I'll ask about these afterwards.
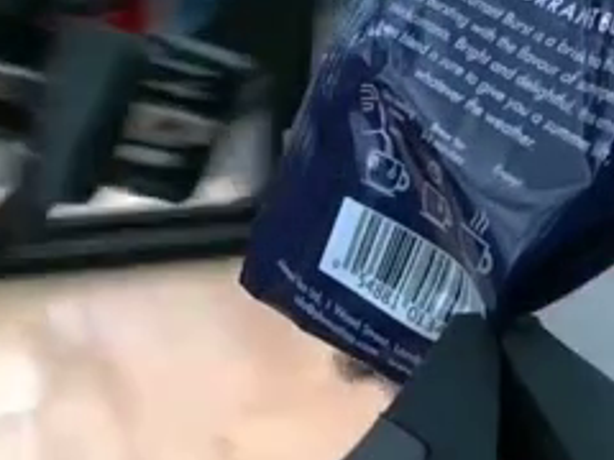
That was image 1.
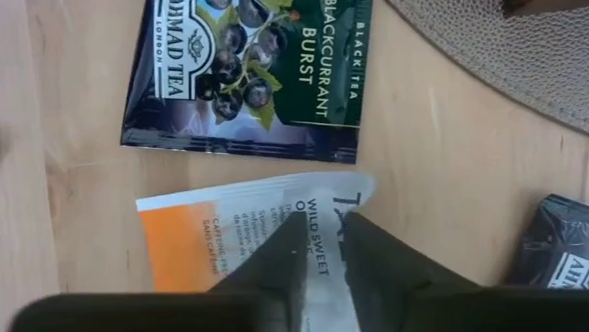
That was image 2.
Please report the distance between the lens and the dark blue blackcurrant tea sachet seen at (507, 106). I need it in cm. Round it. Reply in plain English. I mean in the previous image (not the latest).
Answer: 10 centimetres, roughly.
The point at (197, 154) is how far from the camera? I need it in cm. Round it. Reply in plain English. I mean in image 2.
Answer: The camera is 11 centimetres from the point at (197, 154).
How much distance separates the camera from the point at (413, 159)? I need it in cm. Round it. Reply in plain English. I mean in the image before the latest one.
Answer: 11 centimetres.
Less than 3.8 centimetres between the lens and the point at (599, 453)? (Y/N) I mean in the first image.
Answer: N.
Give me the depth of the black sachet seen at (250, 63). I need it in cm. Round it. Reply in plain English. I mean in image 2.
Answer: Roughly 10 centimetres.
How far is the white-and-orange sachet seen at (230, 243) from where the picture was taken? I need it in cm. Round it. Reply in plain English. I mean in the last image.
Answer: Estimated at 11 centimetres.
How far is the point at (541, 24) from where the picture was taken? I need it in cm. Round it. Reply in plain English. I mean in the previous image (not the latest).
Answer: It's roughly 10 centimetres from the lens.
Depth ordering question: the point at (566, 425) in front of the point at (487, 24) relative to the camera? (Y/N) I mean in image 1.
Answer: Y.
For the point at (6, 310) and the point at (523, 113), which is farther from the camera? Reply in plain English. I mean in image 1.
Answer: The farther one is the point at (6, 310).
